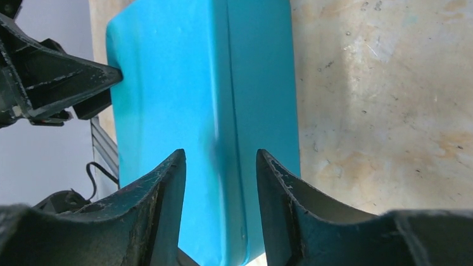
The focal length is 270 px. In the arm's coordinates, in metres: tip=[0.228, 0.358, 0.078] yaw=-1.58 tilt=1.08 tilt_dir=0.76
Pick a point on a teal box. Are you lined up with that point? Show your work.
Teal box: pixel (199, 42)
Spot straight below the gripper: (221, 154)
Offset right in the picture ≈ -0.015 m
Offset up in the picture ≈ 0.060 m
Picture right, in the arm's axes = (cos(yaw), sin(yaw)) = (cos(-1.58), sin(-1.58)) = (-0.009, -1.000)
Picture up, in the arm's axes = (-sin(yaw), cos(yaw)) = (1.000, -0.009)
Move = offset right * picture right + offset up * picture up = -0.015 * (-0.009, -1.000) + 0.060 * (1.000, -0.009) = (0.060, 0.014) m
Target = tip + move = (0.228, 0.358) + (0.060, 0.014) = (0.288, 0.372) m
Length of the move = sqrt(0.060^2 + 0.014^2) = 0.062 m
Lined up (within 0.02 m)? 0.062 >= 0.02, so no
